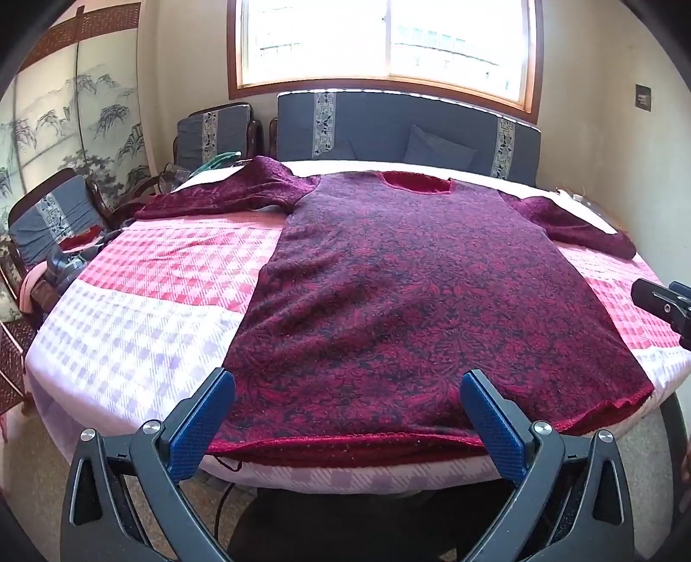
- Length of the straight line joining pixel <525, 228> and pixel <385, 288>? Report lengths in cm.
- about 31.8 centimeters
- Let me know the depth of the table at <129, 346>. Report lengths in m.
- about 0.198 meters
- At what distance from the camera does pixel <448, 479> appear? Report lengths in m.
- about 0.132 meters
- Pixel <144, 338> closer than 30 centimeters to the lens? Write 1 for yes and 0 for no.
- 1
